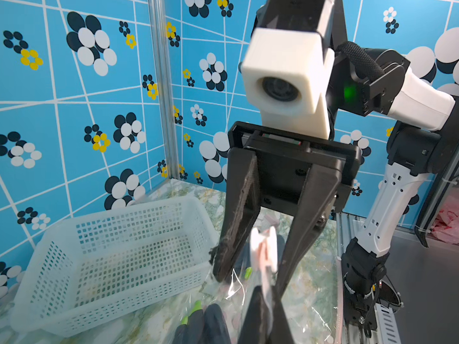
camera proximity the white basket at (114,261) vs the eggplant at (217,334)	eggplant
